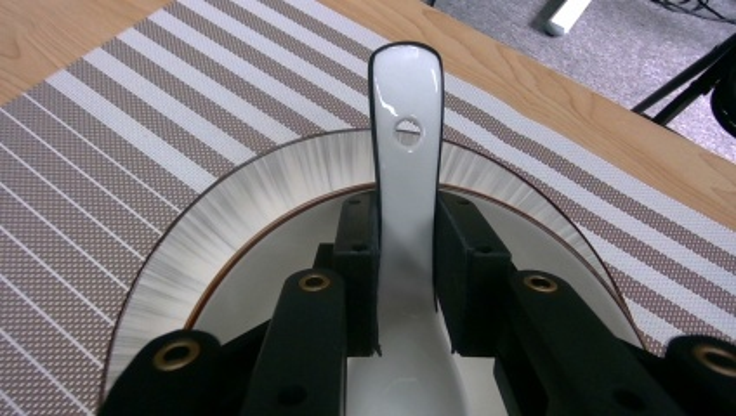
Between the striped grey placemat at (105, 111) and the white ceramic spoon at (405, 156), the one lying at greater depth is the striped grey placemat.
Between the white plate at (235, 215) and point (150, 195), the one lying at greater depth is point (150, 195).
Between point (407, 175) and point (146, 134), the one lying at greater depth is point (146, 134).
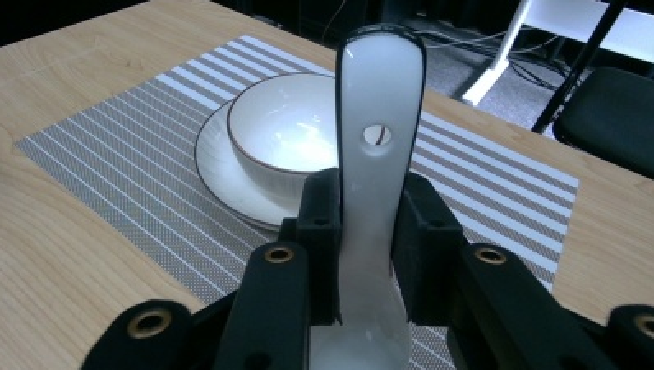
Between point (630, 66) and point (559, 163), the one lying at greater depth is point (630, 66).
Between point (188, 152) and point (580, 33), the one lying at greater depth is point (580, 33).
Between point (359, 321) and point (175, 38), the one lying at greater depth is point (175, 38).
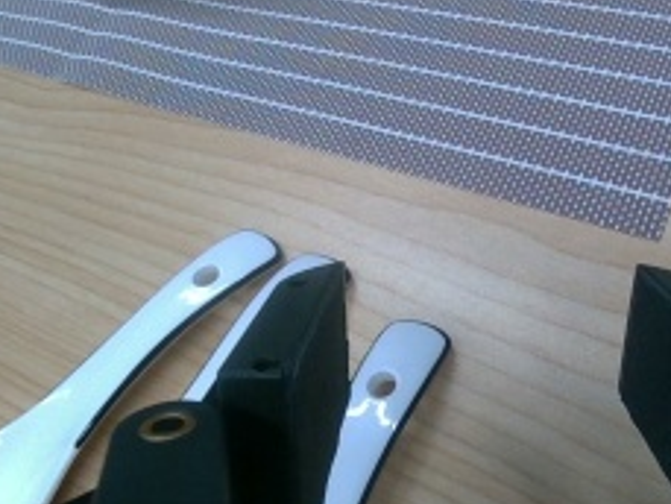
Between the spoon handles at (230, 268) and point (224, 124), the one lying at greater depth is point (224, 124).
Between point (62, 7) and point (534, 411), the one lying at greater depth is point (62, 7).
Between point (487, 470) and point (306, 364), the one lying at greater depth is point (487, 470).
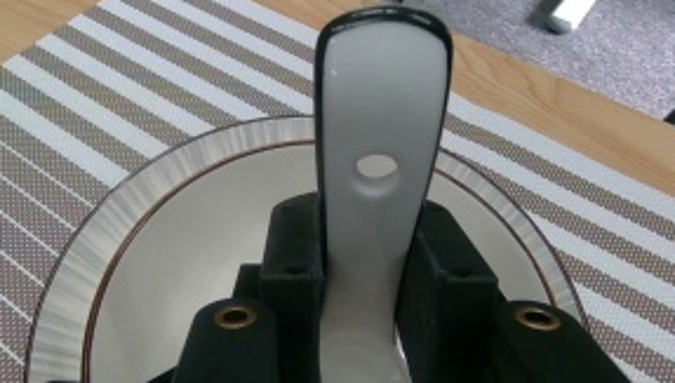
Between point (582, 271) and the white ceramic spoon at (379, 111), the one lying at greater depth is point (582, 271).
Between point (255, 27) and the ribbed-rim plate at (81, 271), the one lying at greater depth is point (255, 27).
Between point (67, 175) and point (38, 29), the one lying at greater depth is point (38, 29).
